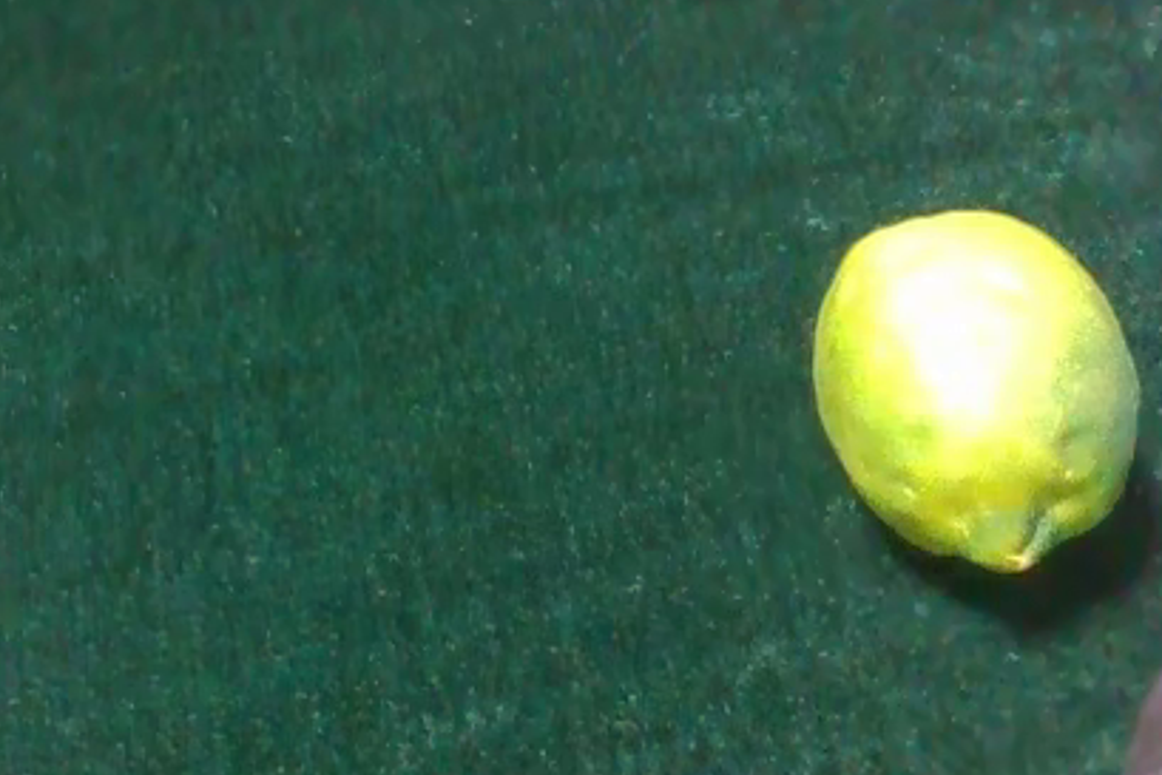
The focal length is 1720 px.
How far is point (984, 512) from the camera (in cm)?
35.5
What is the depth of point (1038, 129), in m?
0.460
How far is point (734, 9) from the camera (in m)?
0.486
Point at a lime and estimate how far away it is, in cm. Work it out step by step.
Location: (975, 370)
Edges: (895, 225), (1056, 547)
Apparent span = √((1056 − 895)² + (547 − 225)²) = 360 px
Real span ≈ 7.7 cm
Depth = focal length × real span / apparent span = 1720 × 7.7 / 360 = 36.8 cm
